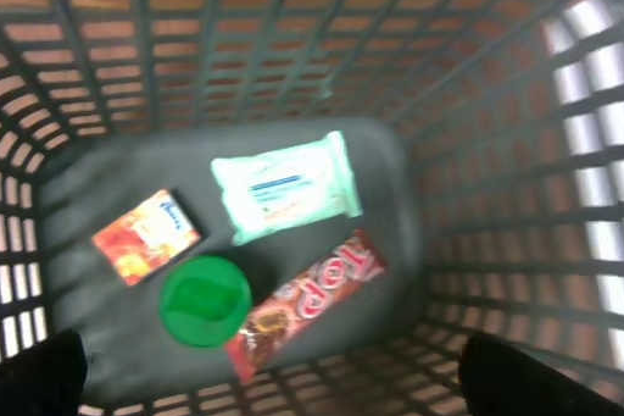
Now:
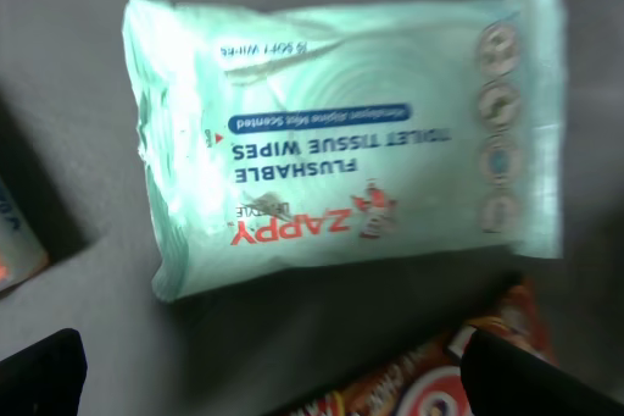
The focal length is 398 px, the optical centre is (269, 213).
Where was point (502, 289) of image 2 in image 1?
[351, 231]
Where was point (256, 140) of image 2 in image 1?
[259, 191]
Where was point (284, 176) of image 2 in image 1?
[269, 200]
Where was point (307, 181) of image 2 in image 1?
[275, 201]
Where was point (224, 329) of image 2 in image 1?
[256, 257]
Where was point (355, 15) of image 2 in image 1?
[279, 152]
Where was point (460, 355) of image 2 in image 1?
[337, 253]
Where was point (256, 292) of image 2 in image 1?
[265, 242]
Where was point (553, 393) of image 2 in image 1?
on the gripper
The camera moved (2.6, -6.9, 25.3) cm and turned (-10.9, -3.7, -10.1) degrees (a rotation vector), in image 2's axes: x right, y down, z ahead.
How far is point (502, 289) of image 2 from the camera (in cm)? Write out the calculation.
Match in image 1: (351, 231)
Lens distortion: small
Without the rotation = (351, 231) rotated by (10.9, 3.7, 10.1) degrees = (381, 172)
Disparity in x = 381 - 502 = -121 px
Pixels from centre = 381 - 269 = 112 px
Depth = (focal length * move right - pixels from centre * move ahead) / disparity = (398 * 2.6 - 112 * 25.3) / (-121) = (1034.8 - 2833.6) / (-121) = -1798.8 / (-121) = 14.9 cm
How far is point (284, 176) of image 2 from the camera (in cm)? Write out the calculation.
Match in image 1: (269, 200)
Lens distortion: small
Without the rotation = (269, 200) rotated by (10.9, 3.7, 10.1) degrees = (304, 126)
Disparity in y = 126 - 176 = -50 px
Pixels from centre = 126 - 213 = -87 px
Depth = (focal length * move down - pixels from centre * move ahead) / disparity = (398 * (-6.9) - (-87) * 25.3) / (-50) = (-2746.2 - (-2201.1)) / (-50) = -545.1 / (-50) = 10.9 cm
